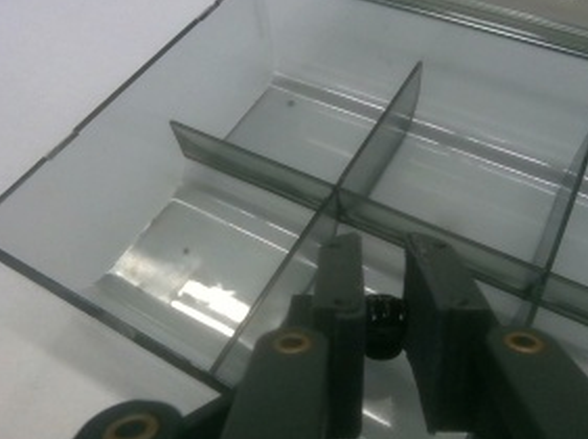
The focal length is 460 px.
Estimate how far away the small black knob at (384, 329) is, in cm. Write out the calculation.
Physical size ≈ 1.3 cm
Endpoints: (384, 358), (386, 296)
Size in pixels = √((386 − 384)² + (358 − 296)²) = 62 px
Depth = focal length × physical size / size in pixels = 460 × 1.3 / 62 = 9.6 cm
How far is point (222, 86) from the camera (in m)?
0.157
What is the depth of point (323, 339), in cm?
7.0
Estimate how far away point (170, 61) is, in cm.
13.3
